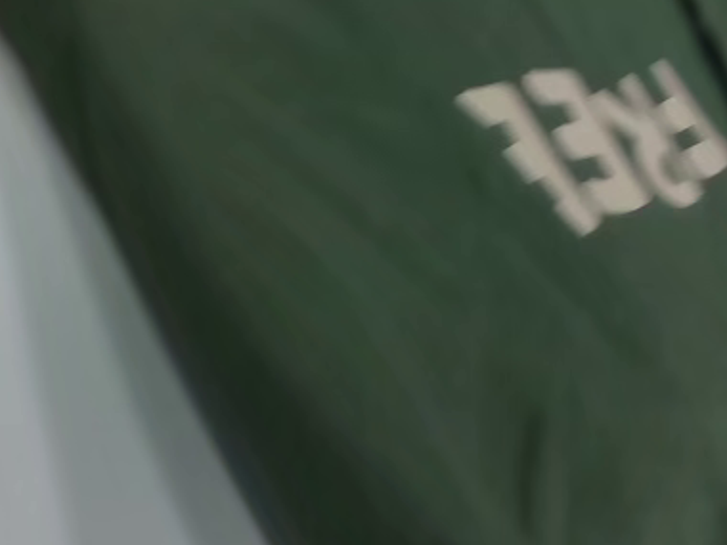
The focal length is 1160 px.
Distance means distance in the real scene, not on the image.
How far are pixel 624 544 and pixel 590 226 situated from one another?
0.334 feet

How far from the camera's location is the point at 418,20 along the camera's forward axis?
340 millimetres

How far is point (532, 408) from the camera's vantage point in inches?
11.09

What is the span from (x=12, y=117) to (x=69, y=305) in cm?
4.1

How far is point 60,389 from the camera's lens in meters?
0.20

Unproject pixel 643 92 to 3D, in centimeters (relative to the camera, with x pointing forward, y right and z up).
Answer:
(42.0, 9.9, 6.4)

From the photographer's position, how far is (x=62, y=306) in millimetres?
209

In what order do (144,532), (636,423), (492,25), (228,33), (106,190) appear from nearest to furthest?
1. (144,532)
2. (106,190)
3. (228,33)
4. (636,423)
5. (492,25)

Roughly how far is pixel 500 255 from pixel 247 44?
8.5 cm

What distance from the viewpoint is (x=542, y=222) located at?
32.7 cm

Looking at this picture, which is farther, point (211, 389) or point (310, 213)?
point (310, 213)

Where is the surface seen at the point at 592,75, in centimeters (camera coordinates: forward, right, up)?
(40.0, 7.7, 6.7)

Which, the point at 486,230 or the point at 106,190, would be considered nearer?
the point at 106,190

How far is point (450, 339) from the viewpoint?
272 millimetres

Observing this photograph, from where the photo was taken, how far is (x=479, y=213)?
0.31 m

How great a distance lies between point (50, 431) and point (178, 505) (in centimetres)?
2.7

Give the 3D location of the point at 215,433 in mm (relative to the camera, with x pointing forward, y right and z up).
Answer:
(218, -28, -30)

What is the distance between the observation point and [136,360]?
214 millimetres

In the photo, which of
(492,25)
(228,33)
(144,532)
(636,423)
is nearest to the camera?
(144,532)

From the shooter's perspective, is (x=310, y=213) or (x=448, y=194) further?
(x=448, y=194)

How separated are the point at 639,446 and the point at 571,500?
0.04m

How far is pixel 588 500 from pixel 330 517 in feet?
0.28

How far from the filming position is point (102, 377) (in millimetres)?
207
